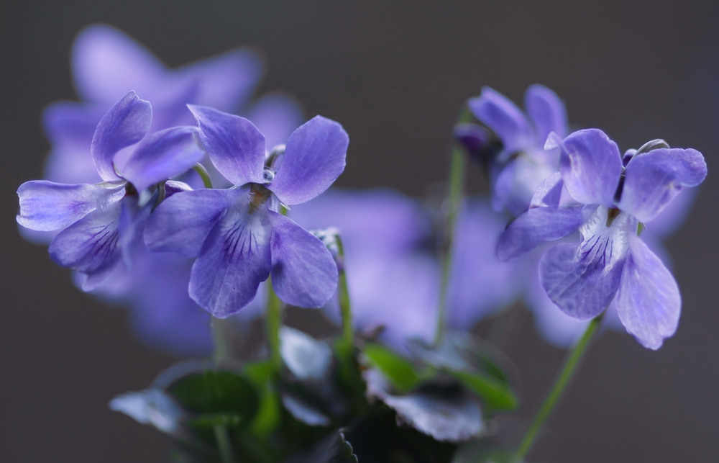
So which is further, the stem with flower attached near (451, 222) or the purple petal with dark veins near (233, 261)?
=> stem with flower attached
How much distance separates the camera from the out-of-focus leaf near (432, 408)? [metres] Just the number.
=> 0.129
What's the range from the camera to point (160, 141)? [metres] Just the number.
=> 0.109
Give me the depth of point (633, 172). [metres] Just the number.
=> 0.110
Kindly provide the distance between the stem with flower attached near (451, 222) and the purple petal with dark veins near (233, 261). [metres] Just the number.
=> 0.042
